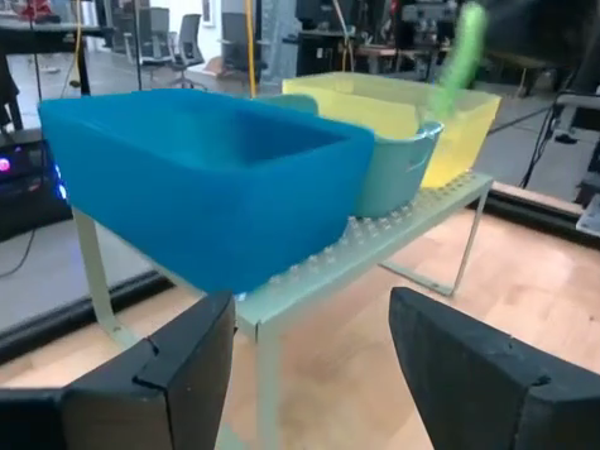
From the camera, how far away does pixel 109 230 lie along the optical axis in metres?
0.24

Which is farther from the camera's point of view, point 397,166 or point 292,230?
point 397,166

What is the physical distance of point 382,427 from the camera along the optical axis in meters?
0.30

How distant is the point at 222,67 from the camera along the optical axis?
217.58 inches

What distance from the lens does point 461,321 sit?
0.08 metres

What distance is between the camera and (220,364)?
0.09m

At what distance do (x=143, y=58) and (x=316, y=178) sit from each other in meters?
5.58

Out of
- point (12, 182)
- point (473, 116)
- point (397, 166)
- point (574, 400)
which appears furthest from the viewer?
point (12, 182)

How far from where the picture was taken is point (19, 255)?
1.90 metres

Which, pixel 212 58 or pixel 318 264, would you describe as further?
pixel 212 58

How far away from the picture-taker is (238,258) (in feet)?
0.60

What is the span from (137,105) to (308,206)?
0.17 meters

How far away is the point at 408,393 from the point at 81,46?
2890 mm

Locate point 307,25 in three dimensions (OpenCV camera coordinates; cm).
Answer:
(7.4, -208.8, 430.8)

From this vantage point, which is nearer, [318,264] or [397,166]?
[318,264]

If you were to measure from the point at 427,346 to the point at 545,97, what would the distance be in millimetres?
7242

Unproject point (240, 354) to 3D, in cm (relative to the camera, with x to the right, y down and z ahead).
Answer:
(-5.2, 11.2, 35.1)

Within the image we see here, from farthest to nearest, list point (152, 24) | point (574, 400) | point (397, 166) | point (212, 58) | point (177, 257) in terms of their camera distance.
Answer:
1. point (212, 58)
2. point (152, 24)
3. point (397, 166)
4. point (177, 257)
5. point (574, 400)

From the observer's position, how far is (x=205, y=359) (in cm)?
7.5

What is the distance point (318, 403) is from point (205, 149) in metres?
0.22

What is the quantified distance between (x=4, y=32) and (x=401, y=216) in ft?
9.06

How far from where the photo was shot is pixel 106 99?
28.4cm

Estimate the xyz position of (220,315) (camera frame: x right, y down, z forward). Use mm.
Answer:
(-17, 19, 86)
